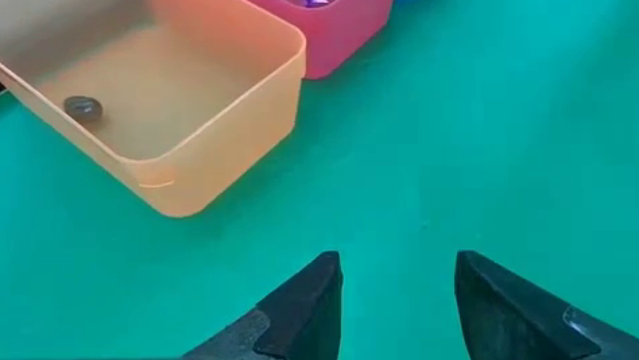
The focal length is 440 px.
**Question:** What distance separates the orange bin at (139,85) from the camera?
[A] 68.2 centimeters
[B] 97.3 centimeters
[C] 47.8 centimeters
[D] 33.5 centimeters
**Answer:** D

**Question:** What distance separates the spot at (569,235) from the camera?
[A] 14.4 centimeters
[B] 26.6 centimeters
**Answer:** B

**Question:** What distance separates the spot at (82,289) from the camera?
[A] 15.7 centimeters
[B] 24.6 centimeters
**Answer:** B

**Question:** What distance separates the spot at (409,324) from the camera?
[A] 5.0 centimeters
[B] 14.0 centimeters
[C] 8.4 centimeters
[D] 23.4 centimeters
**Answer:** D

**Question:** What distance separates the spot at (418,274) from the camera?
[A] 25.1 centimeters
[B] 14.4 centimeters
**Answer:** A

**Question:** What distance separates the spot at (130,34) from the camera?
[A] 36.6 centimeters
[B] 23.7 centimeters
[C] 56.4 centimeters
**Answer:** A

